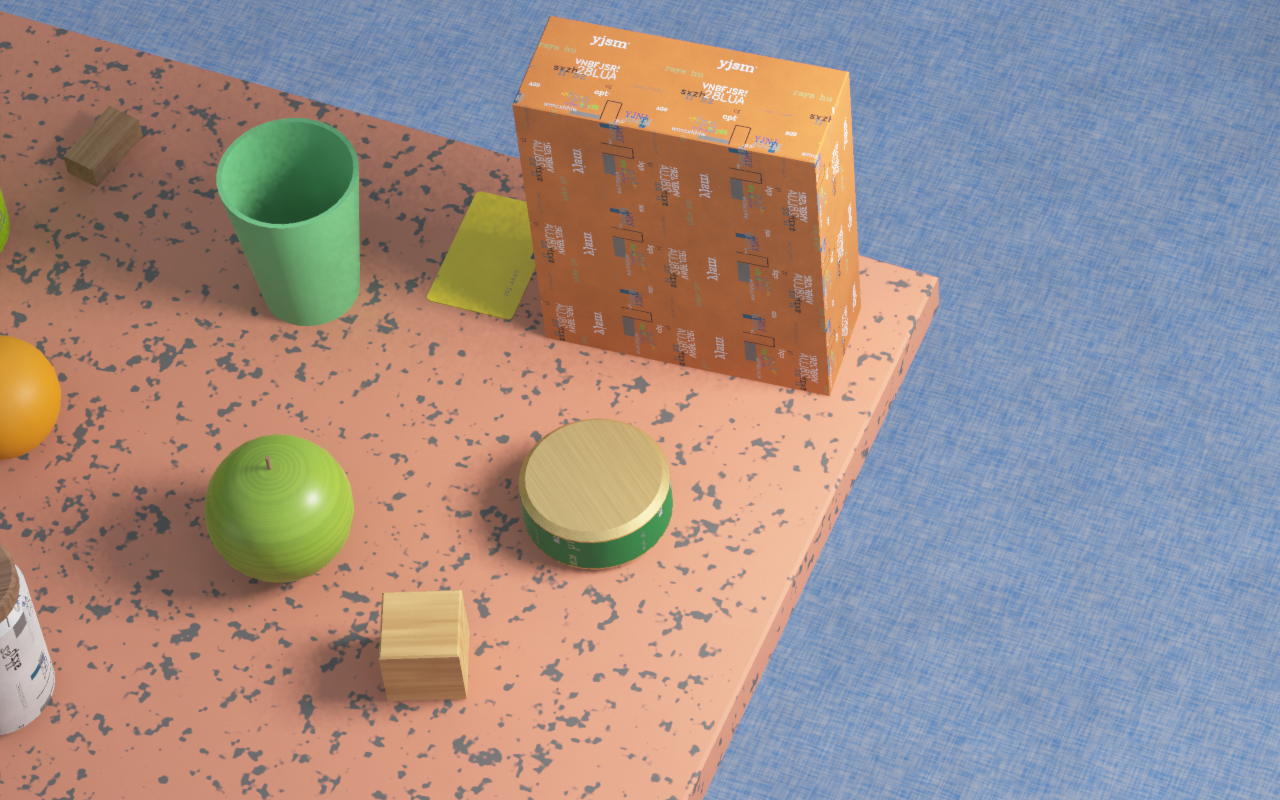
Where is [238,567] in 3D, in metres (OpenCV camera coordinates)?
(-0.223, 0.093, 2.476)

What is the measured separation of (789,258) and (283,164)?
0.323m

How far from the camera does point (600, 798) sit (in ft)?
7.901

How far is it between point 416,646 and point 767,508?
0.741 ft

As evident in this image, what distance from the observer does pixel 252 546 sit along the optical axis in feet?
8.062

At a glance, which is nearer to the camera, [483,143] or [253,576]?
[253,576]

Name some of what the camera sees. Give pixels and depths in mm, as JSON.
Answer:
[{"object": "block", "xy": [424, 645], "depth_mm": 2423}, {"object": "box", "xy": [691, 203], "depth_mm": 2452}]

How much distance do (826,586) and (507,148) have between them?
54.8 centimetres

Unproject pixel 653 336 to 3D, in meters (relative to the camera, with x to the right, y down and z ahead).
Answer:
(0.008, -0.036, 2.564)

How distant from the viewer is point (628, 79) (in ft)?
7.988

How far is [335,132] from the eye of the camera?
2564 mm

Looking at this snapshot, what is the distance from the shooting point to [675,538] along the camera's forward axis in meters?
2.507

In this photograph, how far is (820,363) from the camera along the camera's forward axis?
253.5cm

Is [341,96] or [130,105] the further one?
[341,96]

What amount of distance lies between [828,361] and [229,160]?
0.363 metres

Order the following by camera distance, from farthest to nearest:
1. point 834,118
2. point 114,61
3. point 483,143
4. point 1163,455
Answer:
point 483,143 > point 1163,455 > point 114,61 > point 834,118

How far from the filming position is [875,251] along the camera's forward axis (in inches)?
150.35

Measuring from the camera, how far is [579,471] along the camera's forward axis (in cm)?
249.6
